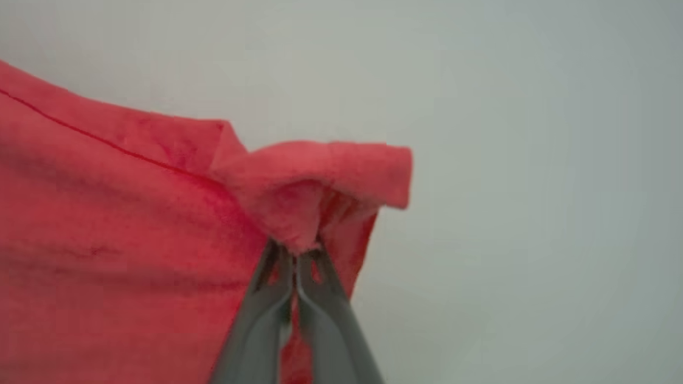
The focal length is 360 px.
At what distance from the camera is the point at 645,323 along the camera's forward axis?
25.5 centimetres

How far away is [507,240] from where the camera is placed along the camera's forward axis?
0.238 meters

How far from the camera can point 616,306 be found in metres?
0.251

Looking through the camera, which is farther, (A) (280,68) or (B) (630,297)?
(B) (630,297)

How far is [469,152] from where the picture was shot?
0.218m

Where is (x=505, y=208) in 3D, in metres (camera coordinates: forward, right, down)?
(0.230, 0.096, 0.010)

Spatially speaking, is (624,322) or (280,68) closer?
(280,68)

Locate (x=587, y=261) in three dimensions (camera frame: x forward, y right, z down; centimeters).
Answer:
(24.0, 15.1, 4.3)

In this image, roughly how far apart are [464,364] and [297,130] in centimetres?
21.4

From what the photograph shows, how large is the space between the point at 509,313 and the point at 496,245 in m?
0.056

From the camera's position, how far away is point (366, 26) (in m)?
0.196

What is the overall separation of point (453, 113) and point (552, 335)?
0.175 metres

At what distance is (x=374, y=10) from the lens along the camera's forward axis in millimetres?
193

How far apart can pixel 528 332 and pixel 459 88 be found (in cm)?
17.6

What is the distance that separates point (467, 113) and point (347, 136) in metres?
0.065

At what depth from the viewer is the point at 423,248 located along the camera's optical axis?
0.796 ft

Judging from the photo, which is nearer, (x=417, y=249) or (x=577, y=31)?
(x=577, y=31)

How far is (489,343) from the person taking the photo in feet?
0.884

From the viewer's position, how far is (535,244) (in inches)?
9.34

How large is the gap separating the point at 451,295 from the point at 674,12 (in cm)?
18.7

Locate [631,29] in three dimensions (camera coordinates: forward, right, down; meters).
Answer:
(0.192, 0.137, -0.077)
